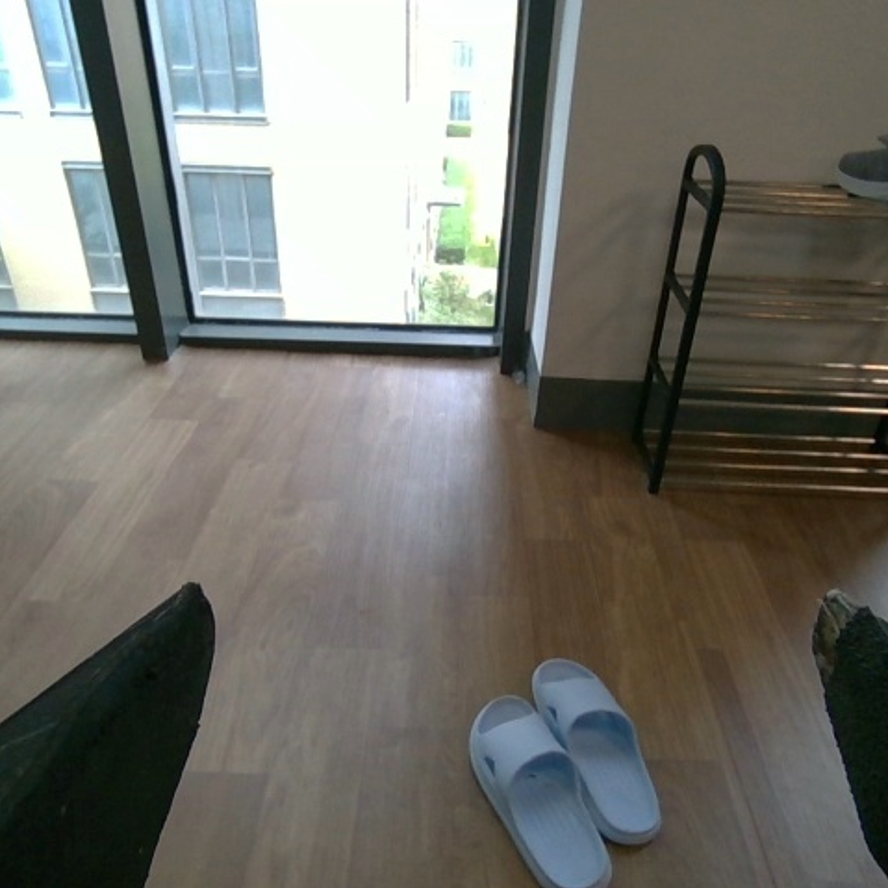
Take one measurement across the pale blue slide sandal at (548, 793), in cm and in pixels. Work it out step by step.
Real size ≈ 8.5 cm
Endpoints: (503, 821), (576, 777)
Size in pixels = √((576 - 503)² + (821 - 777)²) = 85 px
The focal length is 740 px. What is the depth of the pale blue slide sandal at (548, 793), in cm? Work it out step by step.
Depth = focal length × real size / size in pixels = 740 × 8.5 / 85 = 74.0 cm
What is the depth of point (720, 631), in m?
0.918
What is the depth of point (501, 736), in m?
0.752
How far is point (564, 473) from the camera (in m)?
1.235
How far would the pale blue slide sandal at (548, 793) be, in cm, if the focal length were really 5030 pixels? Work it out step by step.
Depth = focal length × real size / size in pixels = 5030 × 8.5 / 85 = 503.0 cm
